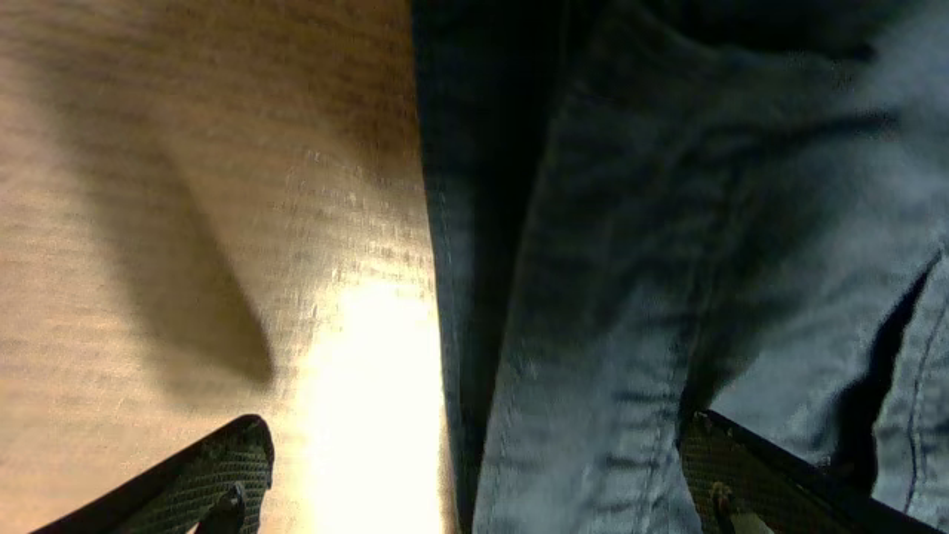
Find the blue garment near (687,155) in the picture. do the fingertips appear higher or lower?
Lower
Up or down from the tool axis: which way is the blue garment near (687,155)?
Up
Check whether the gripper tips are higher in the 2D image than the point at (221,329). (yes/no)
No
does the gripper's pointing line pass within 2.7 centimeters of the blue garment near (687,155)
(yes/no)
No
